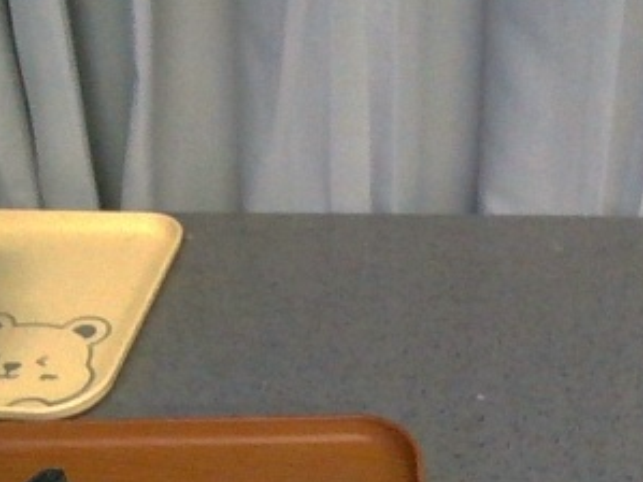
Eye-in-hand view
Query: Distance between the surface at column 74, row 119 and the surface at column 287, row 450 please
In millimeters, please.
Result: 339 millimeters
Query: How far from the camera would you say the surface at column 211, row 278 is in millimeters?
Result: 601 millimeters
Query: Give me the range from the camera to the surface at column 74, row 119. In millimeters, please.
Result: 660 millimeters
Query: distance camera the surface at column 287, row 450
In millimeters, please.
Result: 444 millimeters
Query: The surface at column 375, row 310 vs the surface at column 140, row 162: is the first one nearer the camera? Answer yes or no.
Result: Yes
